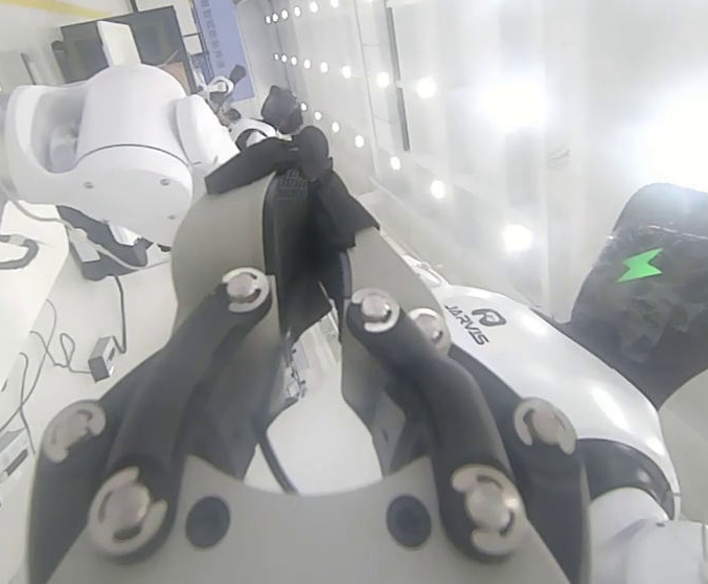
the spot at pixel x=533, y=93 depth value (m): 4.470
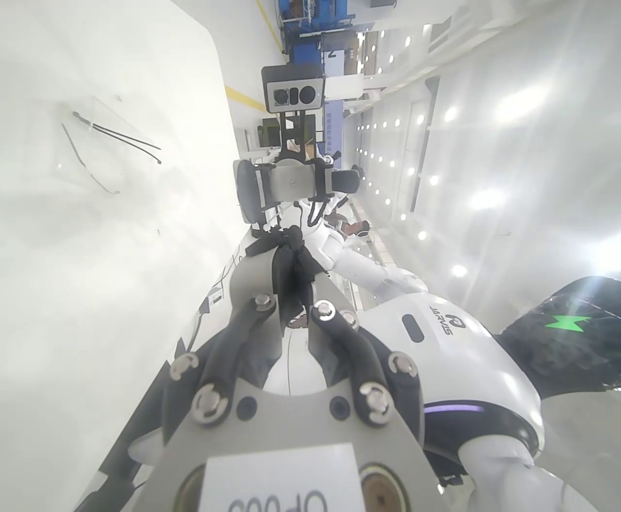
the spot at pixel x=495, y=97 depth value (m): 3.845
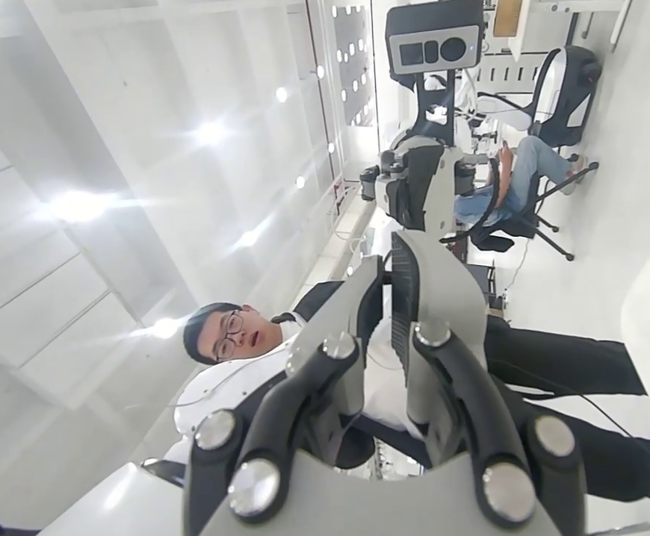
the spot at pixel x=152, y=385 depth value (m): 3.970
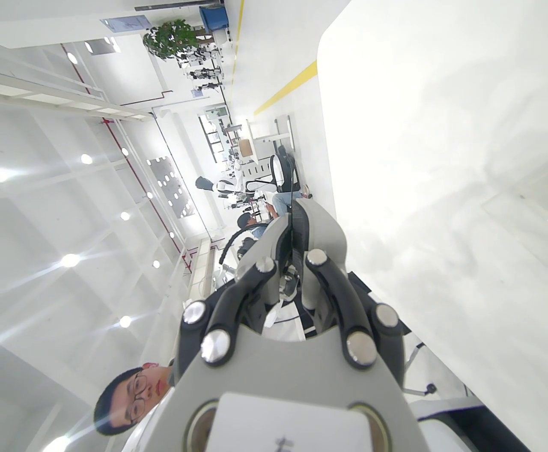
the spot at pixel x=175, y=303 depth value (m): 5.512
